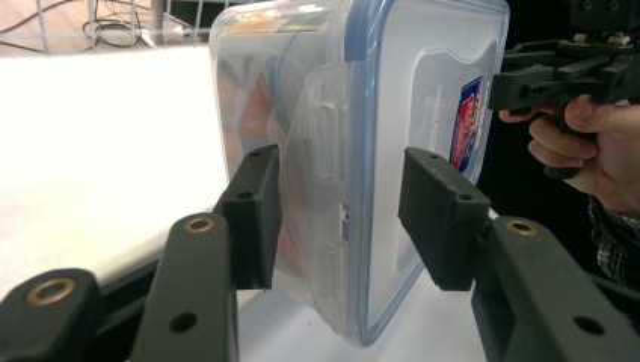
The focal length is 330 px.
The depth at the spot at (476, 68) is 20.1cm.
The Euclidean distance from the spot at (491, 243) to the spot at (204, 255) measures 6.4cm.
The camera is separated from the spot at (286, 86) by 12.2cm.
